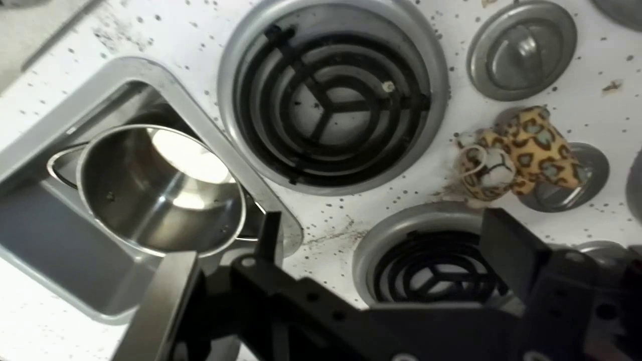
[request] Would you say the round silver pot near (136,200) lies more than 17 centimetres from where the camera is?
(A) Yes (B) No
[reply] A
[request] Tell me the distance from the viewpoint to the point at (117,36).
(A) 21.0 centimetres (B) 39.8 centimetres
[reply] A
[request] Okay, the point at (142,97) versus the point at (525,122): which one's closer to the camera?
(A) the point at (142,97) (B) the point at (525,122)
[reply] B
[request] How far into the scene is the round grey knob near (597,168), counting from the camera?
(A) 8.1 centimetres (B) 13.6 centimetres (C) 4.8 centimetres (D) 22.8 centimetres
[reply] D
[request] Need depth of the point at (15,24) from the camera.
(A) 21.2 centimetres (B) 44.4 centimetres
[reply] A
